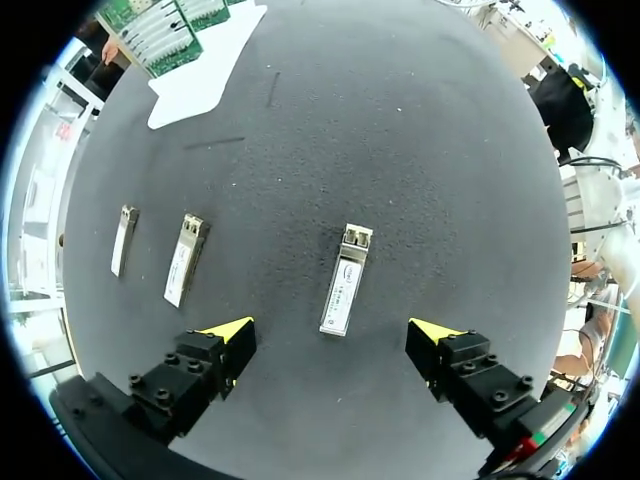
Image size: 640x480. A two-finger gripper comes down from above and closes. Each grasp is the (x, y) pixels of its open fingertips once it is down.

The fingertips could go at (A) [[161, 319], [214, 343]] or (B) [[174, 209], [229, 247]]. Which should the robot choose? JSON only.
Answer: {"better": "B", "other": "misses"}

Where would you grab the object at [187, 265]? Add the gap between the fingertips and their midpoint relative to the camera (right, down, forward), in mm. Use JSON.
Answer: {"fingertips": [[167, 250], [206, 274]], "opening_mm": 36, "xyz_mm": [-90, 11, 108]}

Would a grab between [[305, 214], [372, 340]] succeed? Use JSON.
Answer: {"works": false, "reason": "slips"}

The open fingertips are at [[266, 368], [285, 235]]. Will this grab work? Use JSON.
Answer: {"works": false, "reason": "misses"}

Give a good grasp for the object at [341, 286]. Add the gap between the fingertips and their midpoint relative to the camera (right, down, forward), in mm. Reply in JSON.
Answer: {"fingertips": [[311, 272], [378, 288]], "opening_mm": 37, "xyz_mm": [8, 19, 110]}

